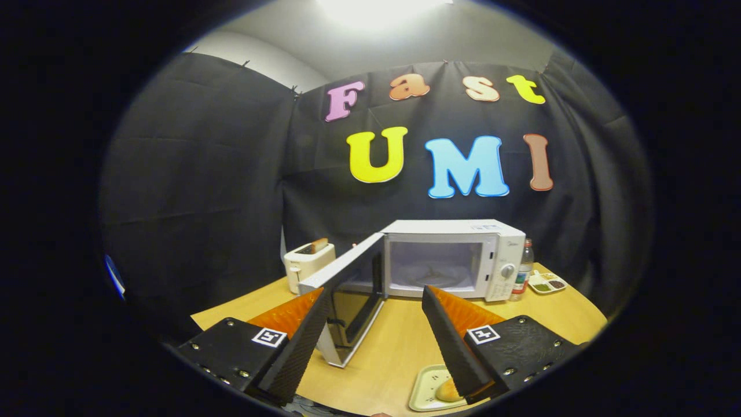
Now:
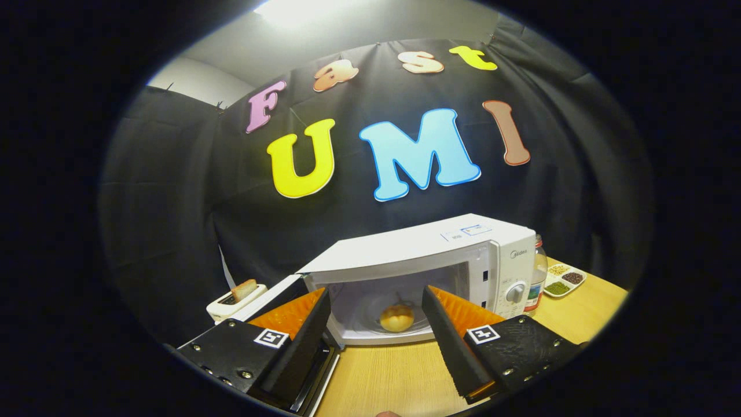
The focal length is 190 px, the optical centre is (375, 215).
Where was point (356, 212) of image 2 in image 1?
[413, 202]
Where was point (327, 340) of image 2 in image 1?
[379, 284]
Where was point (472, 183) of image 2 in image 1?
[501, 198]
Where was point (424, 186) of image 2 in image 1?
[465, 193]
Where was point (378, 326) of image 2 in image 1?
[416, 283]
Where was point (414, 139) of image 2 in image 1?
[466, 157]
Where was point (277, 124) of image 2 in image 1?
[356, 119]
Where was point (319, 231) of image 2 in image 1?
[380, 212]
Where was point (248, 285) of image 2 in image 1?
[322, 242]
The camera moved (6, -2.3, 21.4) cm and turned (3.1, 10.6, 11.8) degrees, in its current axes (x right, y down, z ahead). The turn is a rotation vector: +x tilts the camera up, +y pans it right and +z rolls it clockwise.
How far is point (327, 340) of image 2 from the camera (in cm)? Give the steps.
Match in image 1: (379, 284)
Lens distortion: too large to triangulate
Depth ≈ 28.0 cm
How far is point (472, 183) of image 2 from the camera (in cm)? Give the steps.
Match in image 1: (501, 198)
Lens distortion: too large to triangulate
Depth ≈ 54.0 cm
